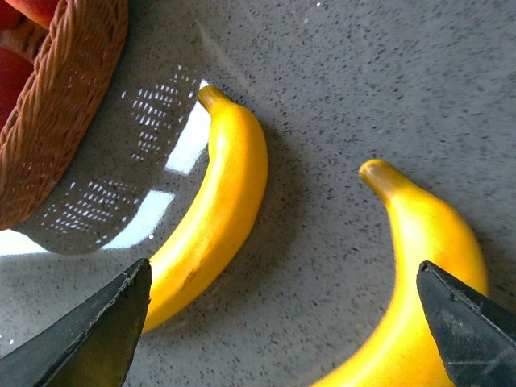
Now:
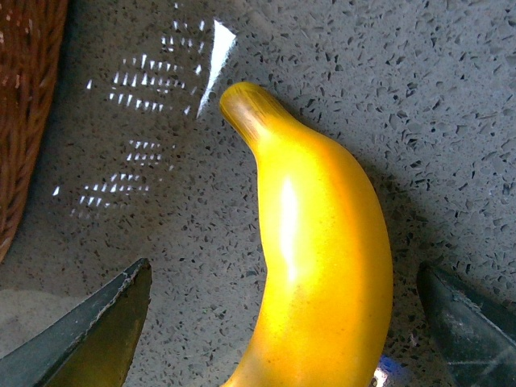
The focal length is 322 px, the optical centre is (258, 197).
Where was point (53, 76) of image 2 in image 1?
[108, 84]
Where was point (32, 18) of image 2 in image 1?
[107, 53]
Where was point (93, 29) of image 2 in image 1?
[134, 62]
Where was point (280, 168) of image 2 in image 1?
[218, 115]
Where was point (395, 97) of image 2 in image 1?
[276, 94]
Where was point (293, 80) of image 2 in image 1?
[233, 87]
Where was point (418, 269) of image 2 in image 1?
on the gripper
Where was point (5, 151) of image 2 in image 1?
[75, 119]
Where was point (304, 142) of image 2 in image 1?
[230, 105]
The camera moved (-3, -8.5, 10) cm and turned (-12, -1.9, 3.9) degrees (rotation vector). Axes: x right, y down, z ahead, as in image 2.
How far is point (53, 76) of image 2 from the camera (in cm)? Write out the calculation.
Same point in image 1: (108, 84)
Lens distortion: small
Without the rotation = (108, 84) rotated by (12, 1.9, -3.9) degrees = (96, 15)
Disparity in y = 15 - 76 = -61 px
Pixels from centre = 15 - 197 = -182 px
Depth = (focal length * move down - pixels from centre * move ahead) / disparity = (322 * (-8.5) - (-182) * 10) / (-61) = (-2737 - (-1820)) / (-61) = -917 / (-61) = 15.0 cm
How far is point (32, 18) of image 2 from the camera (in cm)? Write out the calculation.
Same point in image 1: (107, 53)
Lens distortion: small
Without the rotation = (107, 53) rotated by (12, 1.9, -3.9) degrees = (89, -22)
Disparity in x = 89 - 32 = 57 px
Pixels from centre = 89 - 258 = -169 px
Depth = (focal length * move right - pixels from centre * move ahead) / disparity = (322 * (-3) - (-169) * 10) / 57 = (-966 - (-1690)) / 57 = 724 / 57 = 12.7 cm
